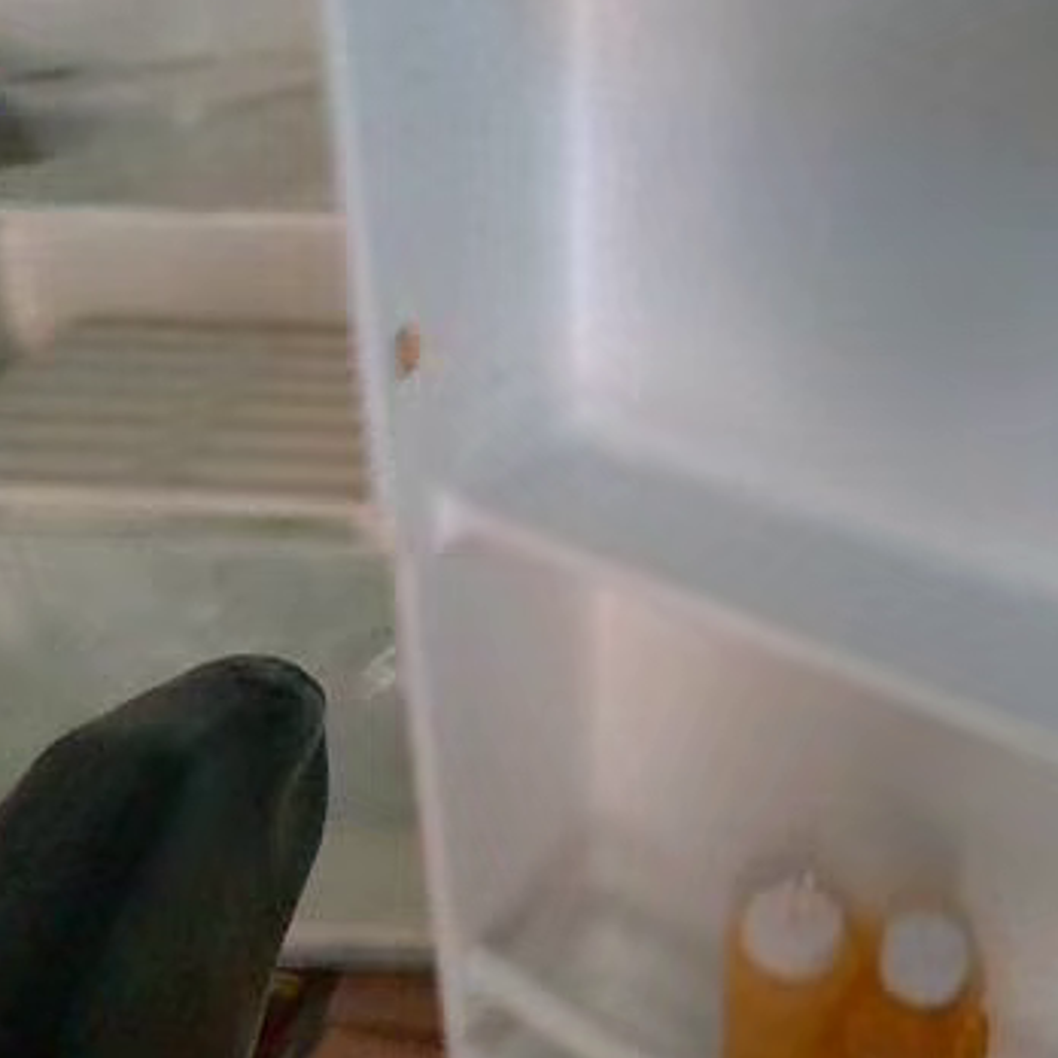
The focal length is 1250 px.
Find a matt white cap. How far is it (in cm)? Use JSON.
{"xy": [925, 947], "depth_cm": 44.6}
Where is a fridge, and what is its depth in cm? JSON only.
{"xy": [904, 332], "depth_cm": 35.1}
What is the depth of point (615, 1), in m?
0.351
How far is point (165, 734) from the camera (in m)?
0.077
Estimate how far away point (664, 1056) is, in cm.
50.4
